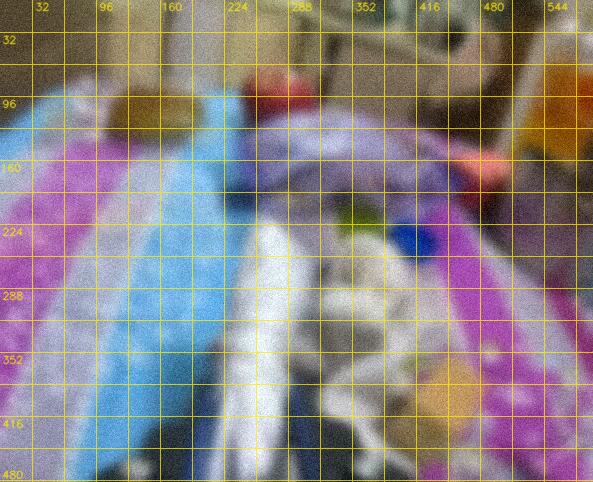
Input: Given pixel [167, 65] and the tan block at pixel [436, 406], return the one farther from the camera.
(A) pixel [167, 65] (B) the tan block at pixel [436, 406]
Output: A
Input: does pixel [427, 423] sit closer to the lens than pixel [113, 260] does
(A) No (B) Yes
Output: B
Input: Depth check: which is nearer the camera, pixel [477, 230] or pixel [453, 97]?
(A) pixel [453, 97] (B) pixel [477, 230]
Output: B
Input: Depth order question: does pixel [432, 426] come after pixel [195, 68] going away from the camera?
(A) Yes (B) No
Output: B
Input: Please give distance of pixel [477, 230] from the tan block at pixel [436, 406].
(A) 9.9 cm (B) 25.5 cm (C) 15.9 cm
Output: B
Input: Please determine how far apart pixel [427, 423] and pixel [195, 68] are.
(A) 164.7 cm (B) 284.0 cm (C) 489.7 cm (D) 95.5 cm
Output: B
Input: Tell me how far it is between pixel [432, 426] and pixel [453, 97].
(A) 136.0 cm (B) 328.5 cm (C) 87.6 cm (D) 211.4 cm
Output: A
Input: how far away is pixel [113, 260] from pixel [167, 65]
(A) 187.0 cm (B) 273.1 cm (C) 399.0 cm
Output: B
